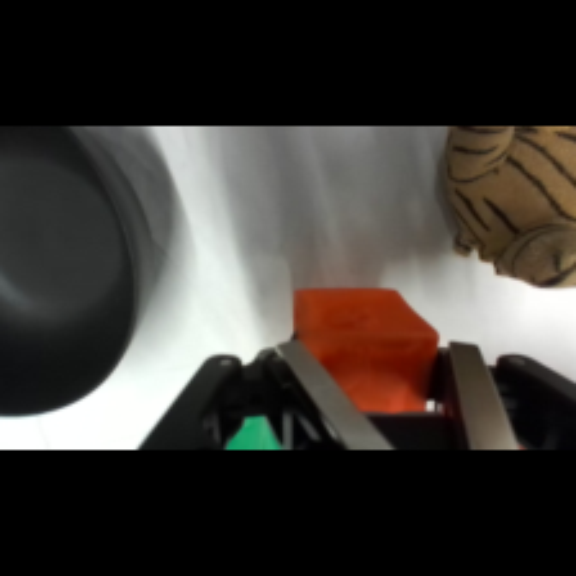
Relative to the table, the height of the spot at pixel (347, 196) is 0 millimetres.
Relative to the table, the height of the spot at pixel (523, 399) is 108 millimetres.
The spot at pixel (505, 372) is 101 millimetres above the table.
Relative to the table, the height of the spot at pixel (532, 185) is 41 millimetres.
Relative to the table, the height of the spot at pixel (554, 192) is 46 millimetres.
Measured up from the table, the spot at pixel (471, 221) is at 24 millimetres.
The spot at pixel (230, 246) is 0 millimetres above the table.
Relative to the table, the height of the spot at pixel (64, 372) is 42 millimetres.
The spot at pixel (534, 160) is 37 millimetres above the table.
